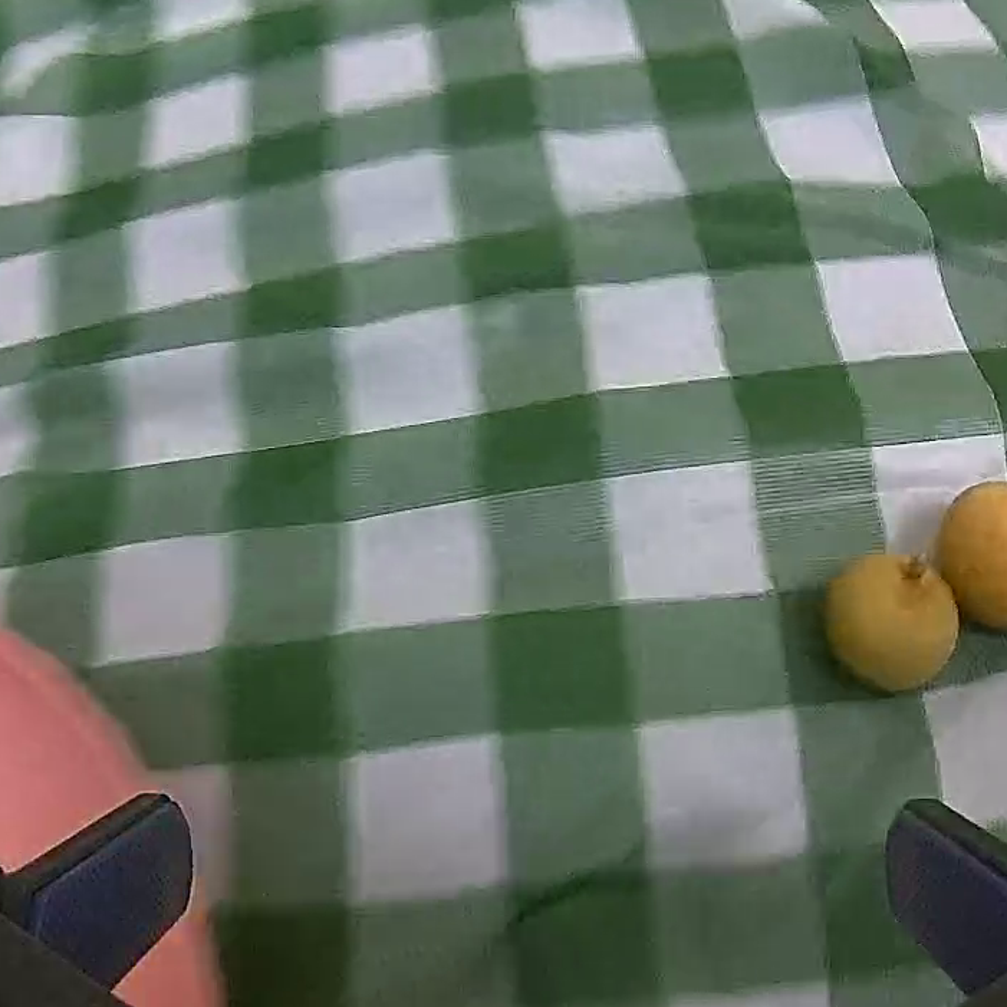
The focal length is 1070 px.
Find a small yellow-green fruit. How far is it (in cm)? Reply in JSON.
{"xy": [888, 604], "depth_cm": 20.2}
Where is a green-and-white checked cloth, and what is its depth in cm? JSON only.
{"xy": [345, 163], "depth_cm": 28.9}
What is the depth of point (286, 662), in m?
0.230
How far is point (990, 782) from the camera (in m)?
0.198
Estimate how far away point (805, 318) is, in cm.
25.4
